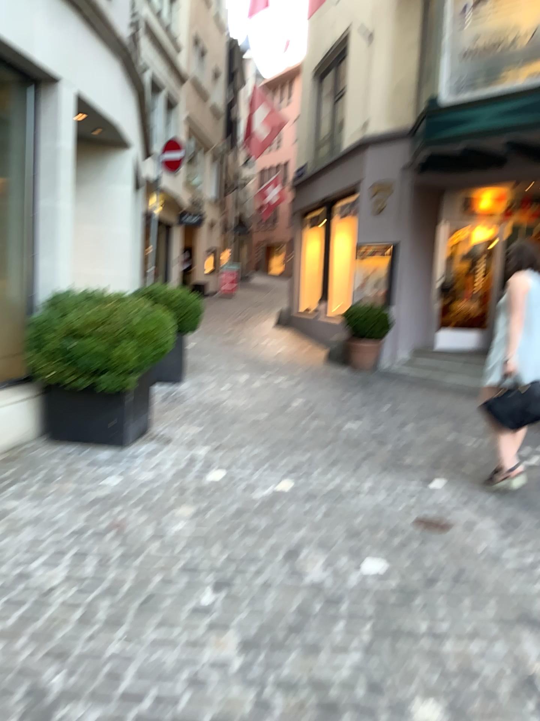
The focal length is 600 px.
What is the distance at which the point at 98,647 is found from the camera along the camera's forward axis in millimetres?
2113

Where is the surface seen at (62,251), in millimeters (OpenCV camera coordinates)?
(-1622, -797, 4676)

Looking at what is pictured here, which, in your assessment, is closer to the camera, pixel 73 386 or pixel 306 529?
pixel 306 529

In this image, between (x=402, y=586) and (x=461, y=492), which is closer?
(x=402, y=586)

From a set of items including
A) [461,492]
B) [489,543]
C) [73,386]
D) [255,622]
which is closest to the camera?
[255,622]

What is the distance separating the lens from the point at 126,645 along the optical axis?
2.14 metres

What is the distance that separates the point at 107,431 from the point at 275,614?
2292 millimetres

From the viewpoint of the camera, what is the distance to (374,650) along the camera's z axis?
2.26 meters

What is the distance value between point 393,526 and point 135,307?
246cm

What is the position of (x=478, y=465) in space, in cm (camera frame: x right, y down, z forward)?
(142, 76, 406)

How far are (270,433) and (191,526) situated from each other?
5.86 feet

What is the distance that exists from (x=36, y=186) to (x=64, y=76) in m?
0.93

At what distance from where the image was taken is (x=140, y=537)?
299 centimetres

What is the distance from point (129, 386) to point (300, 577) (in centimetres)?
208

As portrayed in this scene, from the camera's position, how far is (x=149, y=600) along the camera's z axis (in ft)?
8.06

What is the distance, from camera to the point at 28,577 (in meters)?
2.57

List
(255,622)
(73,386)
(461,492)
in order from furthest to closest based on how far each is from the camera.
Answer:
1. (73,386)
2. (461,492)
3. (255,622)

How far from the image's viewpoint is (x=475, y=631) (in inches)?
94.9

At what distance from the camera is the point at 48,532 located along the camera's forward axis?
9.81 feet

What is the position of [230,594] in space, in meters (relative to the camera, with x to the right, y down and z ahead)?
(-0.16, 1.04, 2.57)

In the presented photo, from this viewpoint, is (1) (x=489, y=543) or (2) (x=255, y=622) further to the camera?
(1) (x=489, y=543)

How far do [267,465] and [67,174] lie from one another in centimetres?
275

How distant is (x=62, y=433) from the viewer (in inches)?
172
